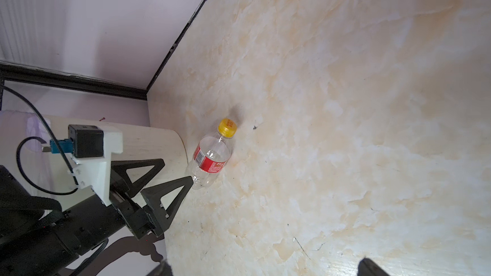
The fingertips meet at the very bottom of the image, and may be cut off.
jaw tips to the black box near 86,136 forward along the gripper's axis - 14.4 cm
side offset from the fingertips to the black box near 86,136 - left 19.9 cm
